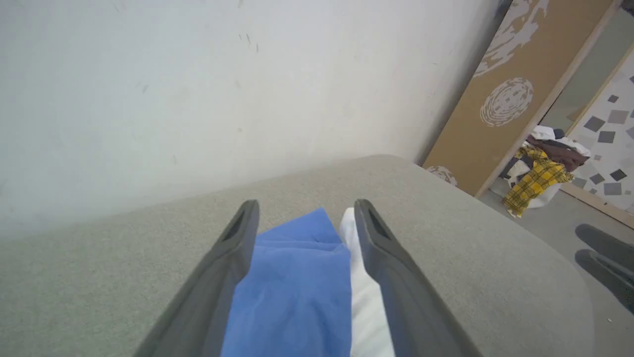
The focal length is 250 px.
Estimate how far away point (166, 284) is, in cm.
22.0
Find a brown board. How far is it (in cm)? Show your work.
Pixel: (510, 93)
Opposite edges: (481, 60), (547, 101)
Span in pixels = √((547 - 481)² + (101 - 60)²) = 78 px
Real span ≈ 24.0 cm
Depth = focal length · real span / span in pixels = 250 · 24.0 / 78 = 76.9 cm
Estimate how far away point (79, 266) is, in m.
0.22
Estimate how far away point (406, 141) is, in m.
1.04
